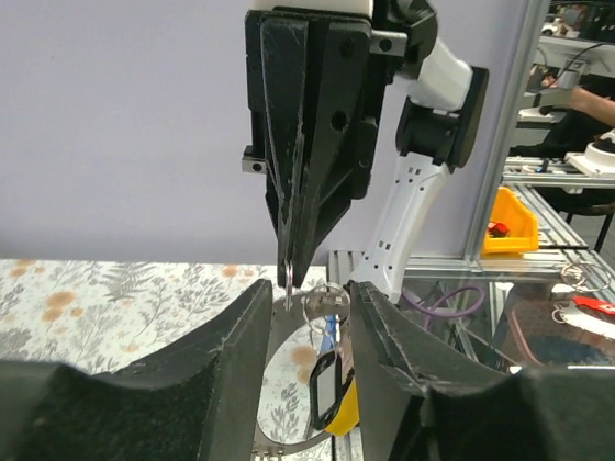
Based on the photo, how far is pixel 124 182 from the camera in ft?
2.747

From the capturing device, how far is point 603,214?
59.50 inches

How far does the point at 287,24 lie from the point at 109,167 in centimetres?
73.0

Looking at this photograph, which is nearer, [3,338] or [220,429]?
[220,429]

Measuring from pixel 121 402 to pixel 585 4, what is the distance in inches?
37.87

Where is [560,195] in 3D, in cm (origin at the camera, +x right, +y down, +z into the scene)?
(81.9, -11.2, 135.1)

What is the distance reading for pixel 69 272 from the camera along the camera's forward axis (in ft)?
2.745

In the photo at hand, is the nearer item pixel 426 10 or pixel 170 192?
pixel 426 10

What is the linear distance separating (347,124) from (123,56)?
2.167 feet

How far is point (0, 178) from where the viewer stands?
837 mm

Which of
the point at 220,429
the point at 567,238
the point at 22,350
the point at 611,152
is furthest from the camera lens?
the point at 611,152

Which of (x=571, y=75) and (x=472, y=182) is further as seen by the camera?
(x=571, y=75)

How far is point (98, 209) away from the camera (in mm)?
865

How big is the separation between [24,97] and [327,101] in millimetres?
774

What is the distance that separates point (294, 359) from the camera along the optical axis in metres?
0.655

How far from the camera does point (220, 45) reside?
2.333 feet

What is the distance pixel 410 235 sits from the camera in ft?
1.795

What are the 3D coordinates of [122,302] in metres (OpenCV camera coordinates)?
(-0.329, 0.128, 0.764)

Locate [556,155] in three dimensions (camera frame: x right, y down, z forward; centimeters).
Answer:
(86.0, -26.0, 144.5)

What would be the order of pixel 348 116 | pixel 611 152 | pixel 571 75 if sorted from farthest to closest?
pixel 611 152
pixel 571 75
pixel 348 116

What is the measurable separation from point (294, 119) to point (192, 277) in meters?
0.679

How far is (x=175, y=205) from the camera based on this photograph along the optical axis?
860mm
